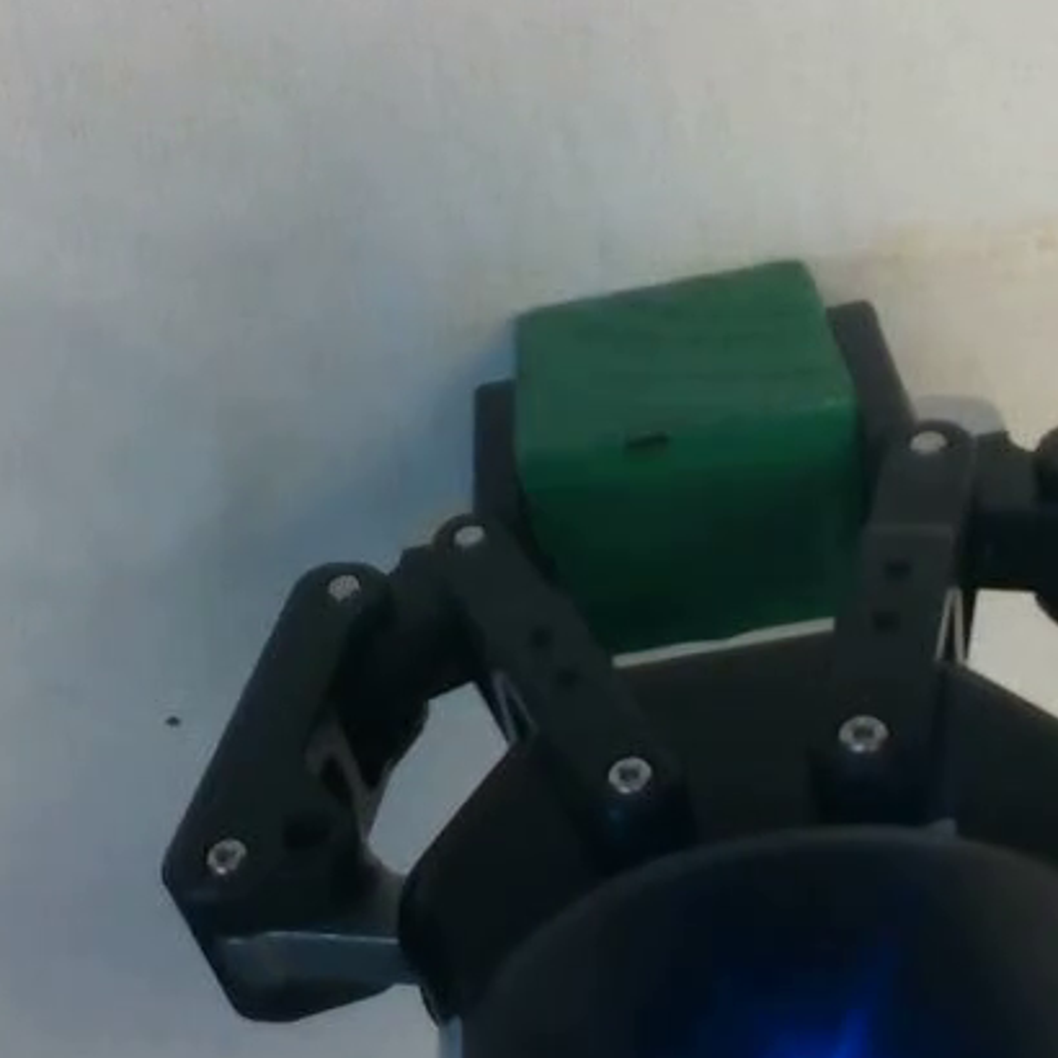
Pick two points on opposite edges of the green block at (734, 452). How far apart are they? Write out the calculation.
Physical size ~ 4.9 cm
Endpoints: (518, 492), (866, 429)
Apparent size = sqrt((866 - 518)**2 + (492 - 429)**2) = 354 px
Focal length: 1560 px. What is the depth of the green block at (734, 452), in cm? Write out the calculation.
Depth = focal length * physical size / apparent size = 1560 * 4.9 / 354 = 21.6 cm
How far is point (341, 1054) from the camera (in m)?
0.39
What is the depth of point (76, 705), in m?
0.33
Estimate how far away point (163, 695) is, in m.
0.32
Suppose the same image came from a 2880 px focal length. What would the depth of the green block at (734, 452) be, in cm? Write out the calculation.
Depth = focal length * physical size / apparent size = 2880 * 4.9 / 354 = 39.9 cm
